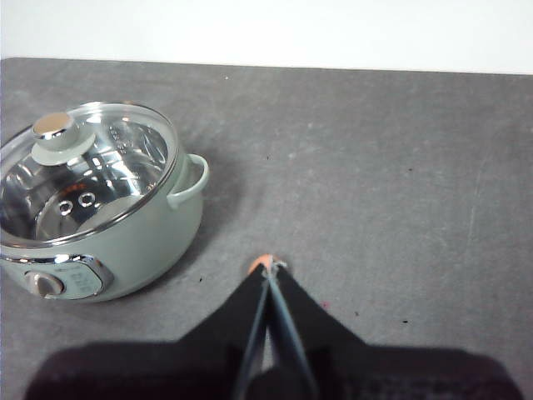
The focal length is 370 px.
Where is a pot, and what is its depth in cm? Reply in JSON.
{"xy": [101, 187], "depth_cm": 52.3}
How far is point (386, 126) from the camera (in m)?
0.63
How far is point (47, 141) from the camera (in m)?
0.39
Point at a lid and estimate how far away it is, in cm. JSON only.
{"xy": [89, 162], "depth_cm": 50.5}
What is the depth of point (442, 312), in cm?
41.4
